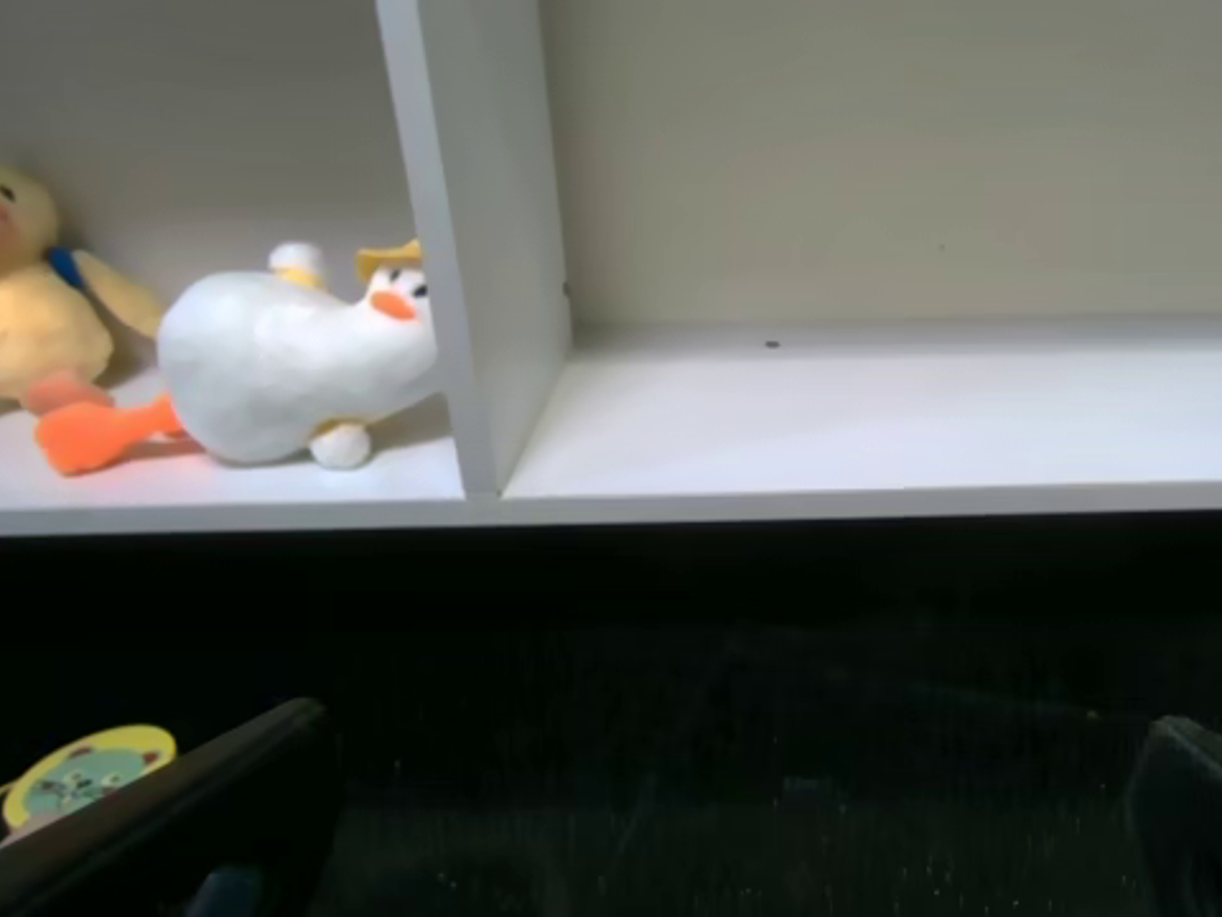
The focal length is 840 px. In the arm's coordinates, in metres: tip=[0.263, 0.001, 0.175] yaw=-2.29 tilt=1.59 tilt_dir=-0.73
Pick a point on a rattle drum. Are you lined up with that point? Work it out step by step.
Rattle drum: pixel (77, 775)
Spot straight below the gripper: below the image
Gap right in the image ≈ -0.251 m
Gap up in the image ≈ 0.139 m
Image right, in the arm's axes = (cos(yaw), sin(yaw)) = (cos(-2.29), sin(-2.29)) = (-0.659, -0.752)
Image up, in the arm's axes = (-sin(yaw), cos(yaw)) = (0.752, -0.659)
Move = gap right × image right + gap up × image up = -0.251 × (-0.659, -0.752) + 0.139 × (0.752, -0.659) = (0.270, 0.097) m
Target = tip + move = (0.263, 0.001) + (0.270, 0.097) = (0.533, 0.098) m
Distance to move = √(0.270² + 0.097²) = 0.287 m
Lined up (within 0.02 m)? 0.287 ≥ 0.02, so no
